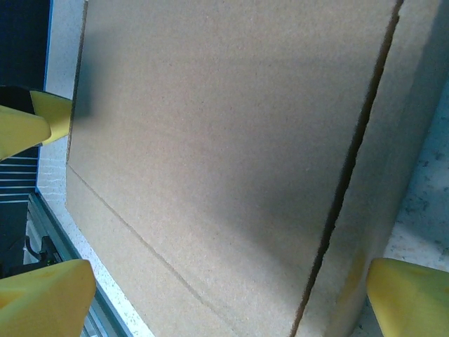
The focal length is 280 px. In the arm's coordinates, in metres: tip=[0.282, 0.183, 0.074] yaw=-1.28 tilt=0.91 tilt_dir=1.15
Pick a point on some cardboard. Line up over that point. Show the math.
Cardboard: pixel (210, 141)
Going straight down, the gripper lands at: (259, 264)
Error right in the picture ≈ -0.025 m
Error up in the picture ≈ 0.050 m
Picture right, in the arm's axes = (cos(yaw), sin(yaw)) = (cos(-1.28), sin(-1.28)) = (0.287, -0.958)
Picture up, in the arm's axes = (-sin(yaw), cos(yaw)) = (0.958, 0.287)
Move = error right × picture right + error up × picture up = -0.025 × (0.287, -0.958) + 0.050 × (0.958, 0.287) = (0.041, 0.038) m
New position = tip + move = (0.282, 0.183) + (0.041, 0.038) = (0.323, 0.221) m
Distance to move = √(0.041² + 0.038²) = 0.056 m
Already lined up (within 0.02 m)? 0.056 ≥ 0.02, so no
